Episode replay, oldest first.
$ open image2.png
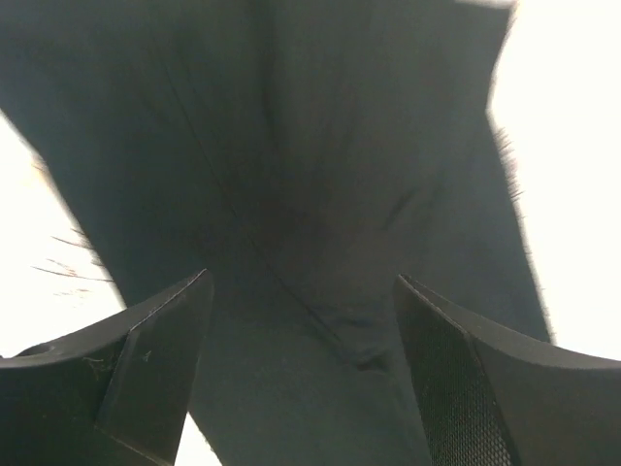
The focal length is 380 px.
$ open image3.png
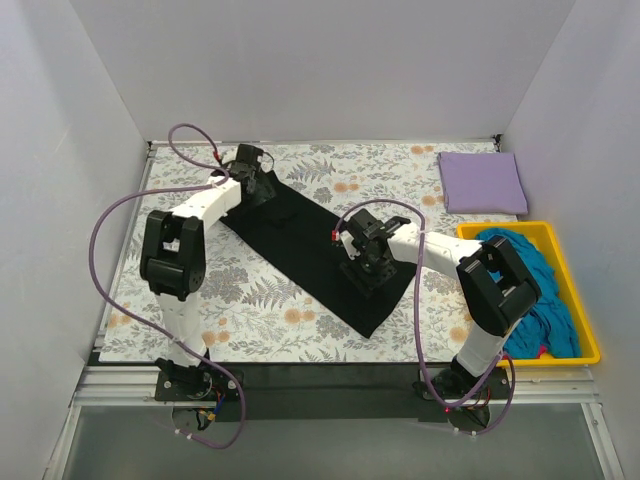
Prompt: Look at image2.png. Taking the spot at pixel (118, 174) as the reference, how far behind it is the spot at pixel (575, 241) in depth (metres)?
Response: 0.051 meters.

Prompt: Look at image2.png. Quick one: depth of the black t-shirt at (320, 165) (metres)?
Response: 0.188 meters.

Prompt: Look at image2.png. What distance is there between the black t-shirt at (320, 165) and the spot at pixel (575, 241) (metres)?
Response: 0.163 meters.

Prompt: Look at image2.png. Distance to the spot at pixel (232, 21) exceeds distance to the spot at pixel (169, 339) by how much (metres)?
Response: 0.056 meters.

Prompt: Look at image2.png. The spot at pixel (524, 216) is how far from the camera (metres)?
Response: 0.214 meters.

